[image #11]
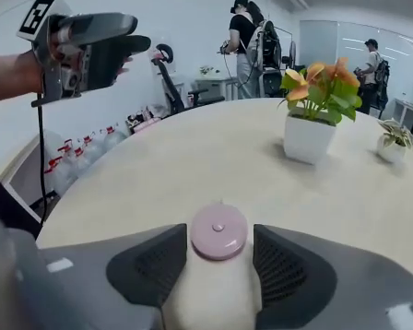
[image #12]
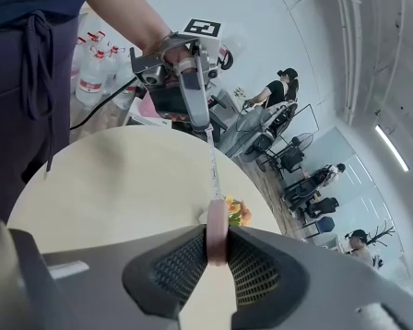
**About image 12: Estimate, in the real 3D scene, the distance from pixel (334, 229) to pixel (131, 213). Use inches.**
180.5 inches or so.

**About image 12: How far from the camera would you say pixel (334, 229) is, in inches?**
That's 105.4 inches.

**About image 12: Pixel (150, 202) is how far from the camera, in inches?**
Approximately 13.4 inches.

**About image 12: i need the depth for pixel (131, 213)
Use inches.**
11.5 inches, roughly.

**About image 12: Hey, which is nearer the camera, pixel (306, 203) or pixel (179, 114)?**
Pretty sure it's pixel (179, 114).

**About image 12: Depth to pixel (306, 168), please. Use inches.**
It's 139.6 inches away.

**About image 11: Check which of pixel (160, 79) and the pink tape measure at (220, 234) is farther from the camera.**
Probably pixel (160, 79).

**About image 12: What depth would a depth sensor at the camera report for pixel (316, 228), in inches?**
I'd estimate 111.2 inches.

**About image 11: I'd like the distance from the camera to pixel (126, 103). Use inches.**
It's about 53.1 inches away.

